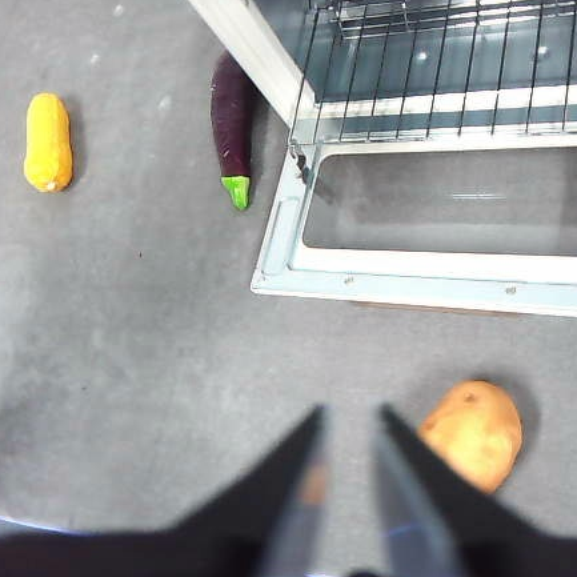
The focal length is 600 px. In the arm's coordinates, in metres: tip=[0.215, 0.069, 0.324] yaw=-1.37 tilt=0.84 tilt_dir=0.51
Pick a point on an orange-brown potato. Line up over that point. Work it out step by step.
Orange-brown potato: pixel (472, 429)
Going straight down, the gripper lands at: (502, 517)
Error right in the image: about -0.009 m
Error up in the image: about 0.048 m
Image right, in the arm's axes = (cos(yaw), sin(yaw)) = (cos(-1.37), sin(-1.37)) = (0.199, -0.980)
Image up, in the arm's axes = (-sin(yaw), cos(yaw)) = (0.980, 0.199)
Move = error right * image right + error up * image up = -0.009 * (0.199, -0.980) + 0.048 * (0.980, 0.199) = (0.045, 0.018) m
Target = tip + move = (0.215, 0.069) + (0.045, 0.018) = (0.260, 0.087) m
Length of the move = sqrt(0.045^2 + 0.018^2) = 0.048 m
Lined up before the move (within 0.02 m)? 0.048 >= 0.02, so no
